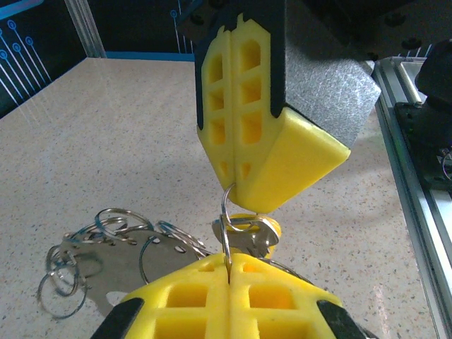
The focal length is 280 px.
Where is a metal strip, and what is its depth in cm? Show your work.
Pixel: (85, 22)
Edge pixels: (77, 31), (95, 25)
Span in pixels = sqrt((95 - 77)**2 + (31 - 25)**2) = 19 px
Actual span ~ 5.2 cm
Depth = focal length * actual span / span in pixels = 280 * 5.2 / 19 = 76.6 cm
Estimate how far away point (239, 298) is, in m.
0.064
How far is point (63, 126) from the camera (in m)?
0.506
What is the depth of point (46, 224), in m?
0.347
